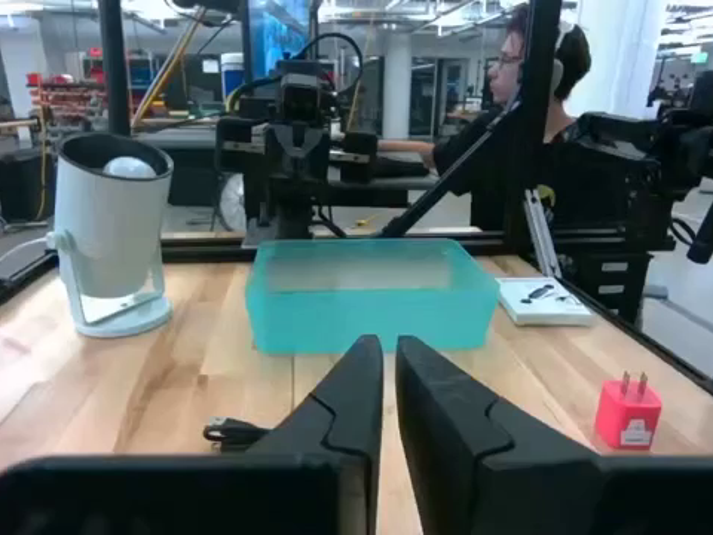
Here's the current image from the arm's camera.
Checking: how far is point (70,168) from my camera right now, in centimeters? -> Approx. 53.0 centimeters
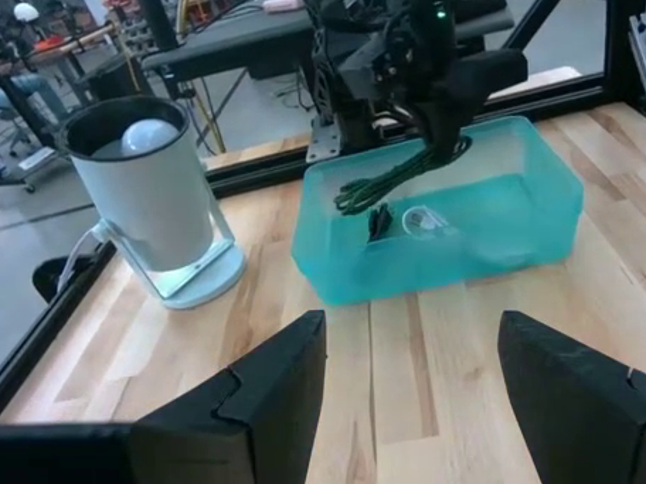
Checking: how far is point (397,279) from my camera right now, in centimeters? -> Approx. 51.6 centimeters
